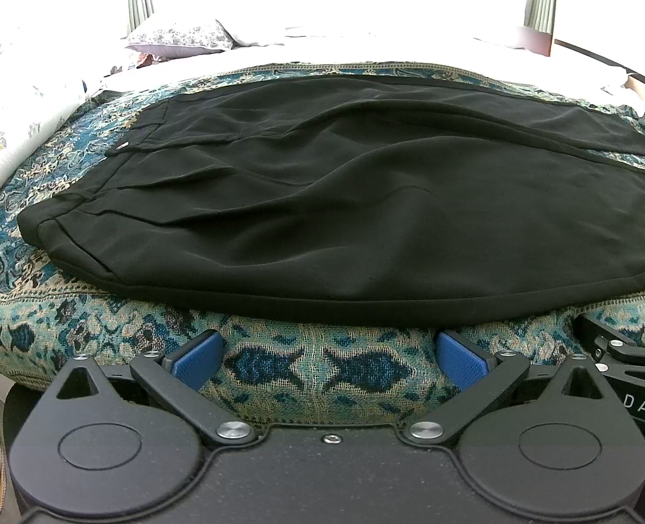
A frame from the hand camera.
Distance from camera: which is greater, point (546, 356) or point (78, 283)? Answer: Point (78, 283).
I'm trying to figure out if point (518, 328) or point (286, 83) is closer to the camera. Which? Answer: Point (518, 328).
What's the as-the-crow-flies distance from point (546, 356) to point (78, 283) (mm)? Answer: About 289mm.
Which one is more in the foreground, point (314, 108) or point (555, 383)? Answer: Point (555, 383).
